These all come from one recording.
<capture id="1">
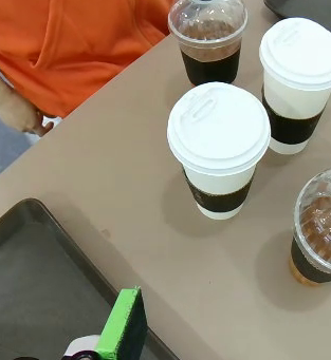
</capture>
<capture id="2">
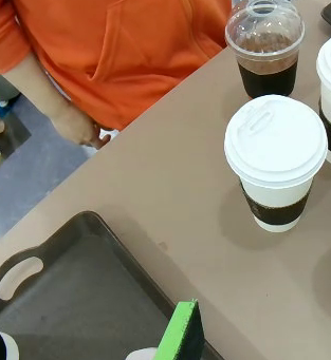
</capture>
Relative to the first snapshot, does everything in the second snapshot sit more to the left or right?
Right
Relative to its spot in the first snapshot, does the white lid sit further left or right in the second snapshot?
Right
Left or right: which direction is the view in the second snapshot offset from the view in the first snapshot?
Left
